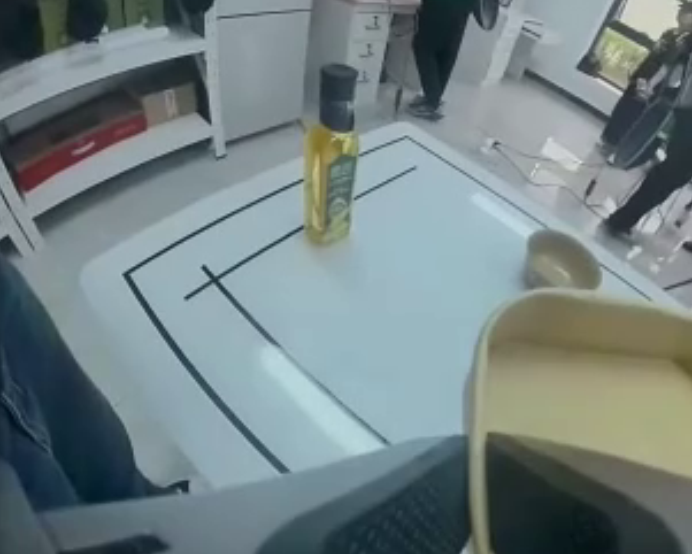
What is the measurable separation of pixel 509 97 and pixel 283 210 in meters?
3.418

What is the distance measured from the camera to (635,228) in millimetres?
1791

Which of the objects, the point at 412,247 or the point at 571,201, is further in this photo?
the point at 571,201

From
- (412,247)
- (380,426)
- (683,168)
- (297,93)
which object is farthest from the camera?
(297,93)

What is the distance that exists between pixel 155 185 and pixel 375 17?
5.114 feet

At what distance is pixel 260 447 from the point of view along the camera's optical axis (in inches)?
11.66

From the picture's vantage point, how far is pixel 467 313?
38.7 centimetres

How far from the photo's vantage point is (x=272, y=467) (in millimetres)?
285

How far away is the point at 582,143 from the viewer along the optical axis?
8.321ft

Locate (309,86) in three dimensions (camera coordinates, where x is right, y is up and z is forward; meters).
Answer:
(-0.322, 1.329, 2.359)

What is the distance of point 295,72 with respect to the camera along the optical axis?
1.803m

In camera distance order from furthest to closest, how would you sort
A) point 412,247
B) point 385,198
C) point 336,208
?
point 385,198 > point 412,247 > point 336,208

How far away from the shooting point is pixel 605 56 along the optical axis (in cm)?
279.8

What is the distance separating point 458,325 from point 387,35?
232.6 centimetres

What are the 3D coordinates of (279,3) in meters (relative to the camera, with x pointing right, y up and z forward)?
(-0.403, 1.260, 1.449)

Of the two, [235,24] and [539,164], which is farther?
[539,164]

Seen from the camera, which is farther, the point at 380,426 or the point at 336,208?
the point at 336,208

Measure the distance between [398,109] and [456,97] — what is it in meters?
0.733

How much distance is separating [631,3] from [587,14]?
1.766ft

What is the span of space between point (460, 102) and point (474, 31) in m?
0.794

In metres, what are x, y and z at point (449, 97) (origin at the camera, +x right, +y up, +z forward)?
(0.806, 1.555, 2.681)

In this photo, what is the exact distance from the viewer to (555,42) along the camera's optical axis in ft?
8.882

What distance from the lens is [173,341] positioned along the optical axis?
35.2 centimetres
